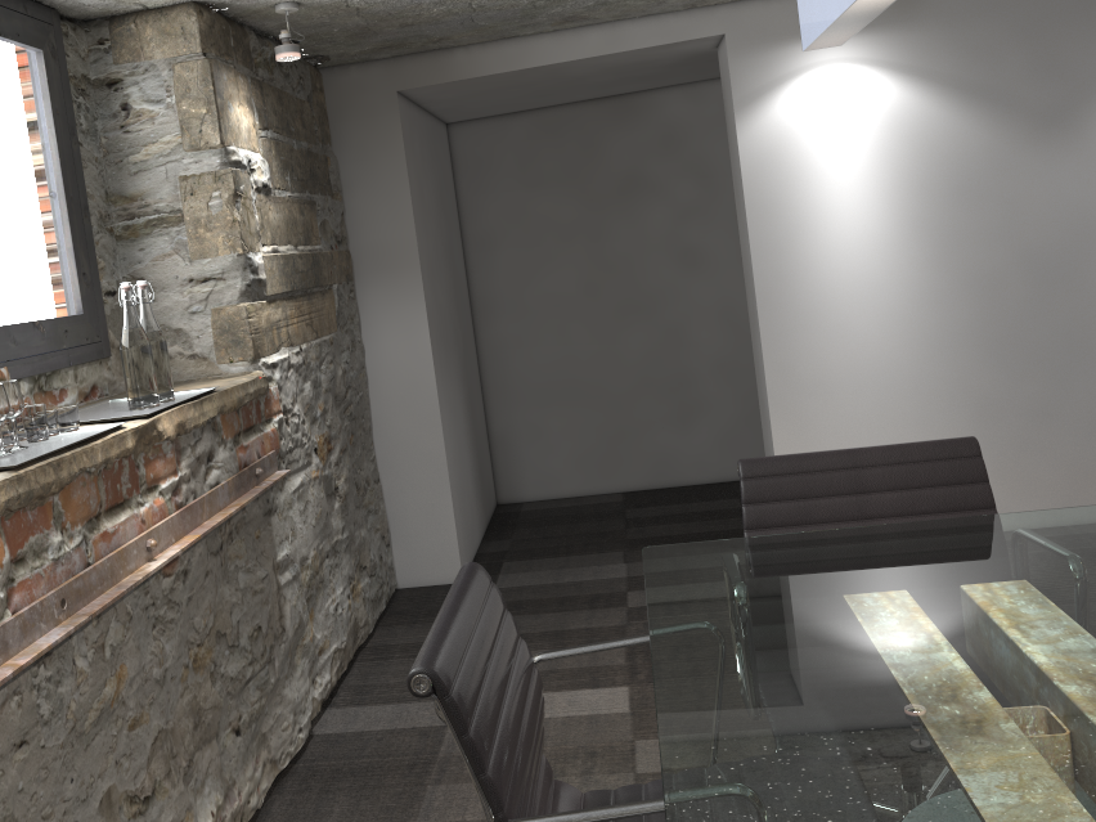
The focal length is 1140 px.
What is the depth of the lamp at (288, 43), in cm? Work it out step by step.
Opposite edges: (285, 1), (289, 62)
True span ≈ 18.4 cm
Span in the image = √((289 − 285)² + (62 − 1)²) = 61 px
Distance from the camera = focal length × true span ÷ span in the image = 1140 × 18.4 ÷ 61 = 343.9 cm
